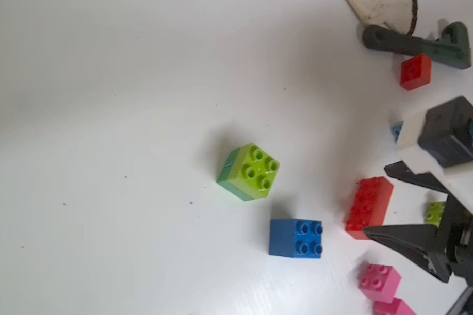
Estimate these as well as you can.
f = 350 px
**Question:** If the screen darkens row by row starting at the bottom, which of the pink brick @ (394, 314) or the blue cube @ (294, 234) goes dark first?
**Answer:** The pink brick.

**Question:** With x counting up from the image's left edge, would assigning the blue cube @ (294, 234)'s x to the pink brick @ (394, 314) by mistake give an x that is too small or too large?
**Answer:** Too small.

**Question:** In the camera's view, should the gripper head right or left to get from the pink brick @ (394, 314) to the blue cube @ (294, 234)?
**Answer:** Left.

